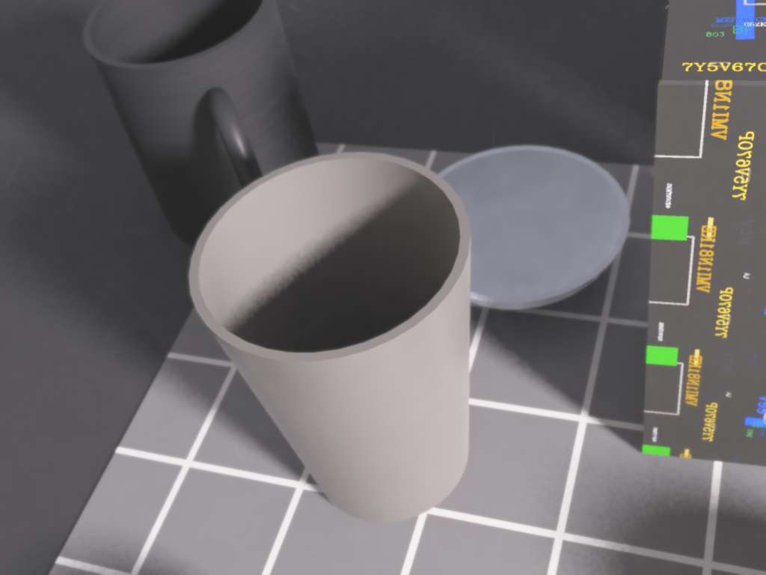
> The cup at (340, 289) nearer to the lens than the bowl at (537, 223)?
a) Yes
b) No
a
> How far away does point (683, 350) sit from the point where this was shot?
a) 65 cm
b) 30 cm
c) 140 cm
b
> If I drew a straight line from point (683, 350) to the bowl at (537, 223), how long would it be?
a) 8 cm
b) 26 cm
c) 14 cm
c
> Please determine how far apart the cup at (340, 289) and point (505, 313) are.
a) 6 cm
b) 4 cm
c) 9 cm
c
